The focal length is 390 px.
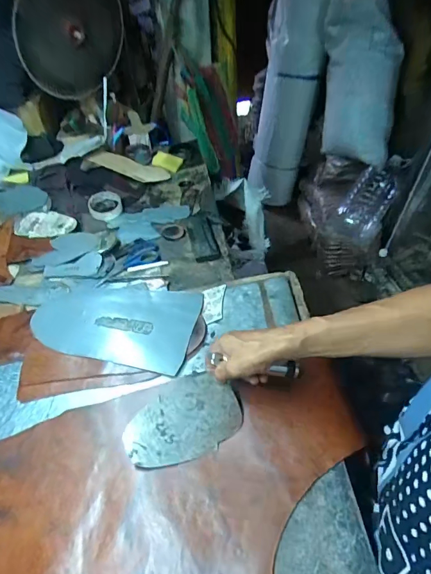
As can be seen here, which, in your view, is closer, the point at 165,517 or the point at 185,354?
the point at 165,517

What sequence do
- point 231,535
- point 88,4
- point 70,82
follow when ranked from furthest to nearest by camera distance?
point 70,82
point 88,4
point 231,535

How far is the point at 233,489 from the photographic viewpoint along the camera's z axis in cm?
48.5

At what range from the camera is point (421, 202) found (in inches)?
66.93

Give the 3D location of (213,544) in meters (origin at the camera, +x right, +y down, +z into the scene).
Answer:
(-0.002, 0.299, 0.446)

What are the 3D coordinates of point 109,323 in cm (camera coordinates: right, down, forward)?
(-19.1, 6.5, 69.4)

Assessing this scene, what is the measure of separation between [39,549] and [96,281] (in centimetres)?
48.2

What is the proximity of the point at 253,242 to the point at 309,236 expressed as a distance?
2.909 feet

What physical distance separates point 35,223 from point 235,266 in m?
0.54

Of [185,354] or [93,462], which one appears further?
[185,354]

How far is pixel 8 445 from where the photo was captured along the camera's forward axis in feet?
1.86

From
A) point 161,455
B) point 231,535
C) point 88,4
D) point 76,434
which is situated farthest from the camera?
point 88,4

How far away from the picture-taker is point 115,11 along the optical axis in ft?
3.52

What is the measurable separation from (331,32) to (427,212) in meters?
0.88

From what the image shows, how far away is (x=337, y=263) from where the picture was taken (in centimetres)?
184.2

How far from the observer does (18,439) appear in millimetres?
571

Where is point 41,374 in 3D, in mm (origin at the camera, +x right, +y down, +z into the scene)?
(-288, 145, 637)

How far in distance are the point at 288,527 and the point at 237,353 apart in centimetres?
20.9

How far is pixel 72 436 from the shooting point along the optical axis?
22.19 inches

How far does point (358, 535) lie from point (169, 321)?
0.41 meters

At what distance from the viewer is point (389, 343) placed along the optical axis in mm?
433

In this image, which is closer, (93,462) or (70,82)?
(93,462)

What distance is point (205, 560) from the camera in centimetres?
43.8
